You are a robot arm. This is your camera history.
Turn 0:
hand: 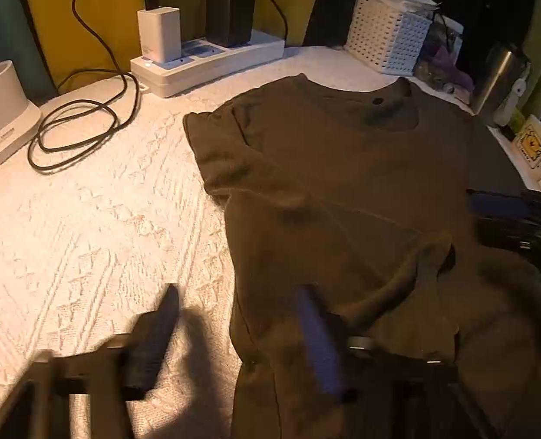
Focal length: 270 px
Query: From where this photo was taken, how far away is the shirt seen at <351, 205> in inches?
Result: 6.8
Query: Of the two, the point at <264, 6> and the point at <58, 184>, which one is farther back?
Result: point at <264, 6>
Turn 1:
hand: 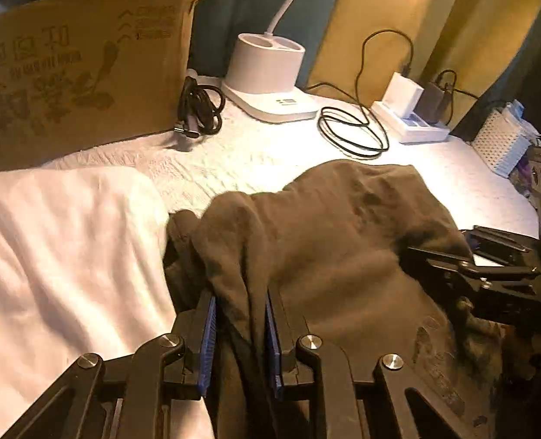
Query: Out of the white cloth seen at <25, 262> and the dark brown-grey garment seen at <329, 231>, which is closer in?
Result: white cloth
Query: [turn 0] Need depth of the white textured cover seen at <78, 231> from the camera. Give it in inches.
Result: 5.2
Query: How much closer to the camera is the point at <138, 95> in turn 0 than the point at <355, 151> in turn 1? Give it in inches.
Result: 2.8
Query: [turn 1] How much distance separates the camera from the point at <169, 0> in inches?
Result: 4.9
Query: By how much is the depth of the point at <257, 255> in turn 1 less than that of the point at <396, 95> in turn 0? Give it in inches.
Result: 6.4
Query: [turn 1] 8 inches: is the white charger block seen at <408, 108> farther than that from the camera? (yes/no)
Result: yes
